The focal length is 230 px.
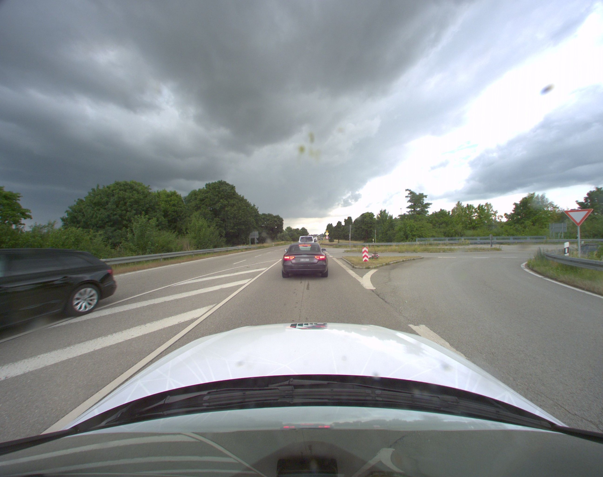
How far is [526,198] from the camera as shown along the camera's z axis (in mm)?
41354

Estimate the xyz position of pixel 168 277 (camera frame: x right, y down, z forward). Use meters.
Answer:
(-5.83, 1.68, 9.60)

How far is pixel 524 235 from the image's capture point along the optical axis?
33.6 metres

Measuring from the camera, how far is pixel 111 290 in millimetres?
5378

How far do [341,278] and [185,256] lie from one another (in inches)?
563

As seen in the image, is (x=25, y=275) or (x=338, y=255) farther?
(x=338, y=255)

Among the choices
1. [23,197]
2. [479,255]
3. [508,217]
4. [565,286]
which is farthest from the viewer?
[508,217]

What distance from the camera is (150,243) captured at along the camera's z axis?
1608 centimetres

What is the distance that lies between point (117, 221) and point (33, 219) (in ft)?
27.3

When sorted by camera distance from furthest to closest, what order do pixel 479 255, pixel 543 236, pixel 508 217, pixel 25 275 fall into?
pixel 508 217 > pixel 543 236 > pixel 479 255 > pixel 25 275

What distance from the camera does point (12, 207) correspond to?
78.5 ft

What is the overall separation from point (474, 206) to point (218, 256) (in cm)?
5347

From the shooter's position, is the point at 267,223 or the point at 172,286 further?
the point at 267,223

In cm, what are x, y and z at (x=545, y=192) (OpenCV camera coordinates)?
(4684, -858, 4409)

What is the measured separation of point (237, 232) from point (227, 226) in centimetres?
183

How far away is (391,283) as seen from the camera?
746cm

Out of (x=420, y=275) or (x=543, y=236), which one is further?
(x=543, y=236)

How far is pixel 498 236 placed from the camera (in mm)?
35506

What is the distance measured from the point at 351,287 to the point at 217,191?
1425 inches

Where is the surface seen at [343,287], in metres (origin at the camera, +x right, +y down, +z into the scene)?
(1.15, 1.53, 6.90)

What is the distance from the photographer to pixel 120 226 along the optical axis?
2837 centimetres

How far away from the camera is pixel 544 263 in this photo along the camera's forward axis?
1152 centimetres

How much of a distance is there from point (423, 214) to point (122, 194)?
45.6 metres
